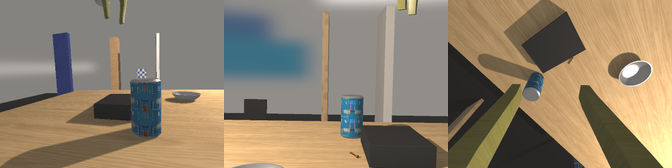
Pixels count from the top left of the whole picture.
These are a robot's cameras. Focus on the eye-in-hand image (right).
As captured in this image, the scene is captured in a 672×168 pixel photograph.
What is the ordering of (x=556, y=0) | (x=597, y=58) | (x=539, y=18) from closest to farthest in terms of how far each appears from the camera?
(x=556, y=0)
(x=539, y=18)
(x=597, y=58)

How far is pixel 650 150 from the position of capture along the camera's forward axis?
2.656ft

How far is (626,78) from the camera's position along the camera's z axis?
1.575 ft

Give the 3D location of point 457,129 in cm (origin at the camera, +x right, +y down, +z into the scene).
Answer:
(-117.1, 51.3, 113.2)

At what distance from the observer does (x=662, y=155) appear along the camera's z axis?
84.1 cm

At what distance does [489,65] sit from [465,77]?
128.9 cm

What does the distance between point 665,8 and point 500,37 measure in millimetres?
553

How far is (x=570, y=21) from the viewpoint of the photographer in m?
0.32

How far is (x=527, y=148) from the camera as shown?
7.598ft

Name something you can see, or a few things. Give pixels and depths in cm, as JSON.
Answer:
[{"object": "can", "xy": [533, 87], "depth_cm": 37.2}, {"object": "box", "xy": [554, 44], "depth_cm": 35.2}, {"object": "bowl", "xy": [635, 73], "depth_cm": 46.8}]

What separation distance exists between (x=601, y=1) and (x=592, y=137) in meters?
0.73

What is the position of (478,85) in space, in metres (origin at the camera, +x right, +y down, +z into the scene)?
(-1.142, 0.022, 1.383)

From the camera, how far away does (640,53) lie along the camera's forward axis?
16.75 inches

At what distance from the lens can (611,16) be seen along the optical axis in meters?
0.35

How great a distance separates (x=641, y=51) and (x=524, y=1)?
1.481 feet

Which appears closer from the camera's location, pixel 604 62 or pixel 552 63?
pixel 552 63

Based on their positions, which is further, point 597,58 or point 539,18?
point 597,58

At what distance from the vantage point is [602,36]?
38.6 cm
